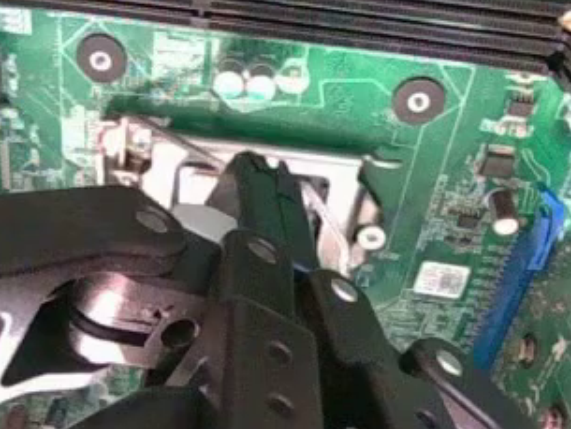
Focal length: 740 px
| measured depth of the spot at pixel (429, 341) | 12.5 cm. |
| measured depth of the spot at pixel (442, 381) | 11.5 cm. |
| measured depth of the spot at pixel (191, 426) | 8.3 cm. |
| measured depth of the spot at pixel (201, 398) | 8.8 cm. |
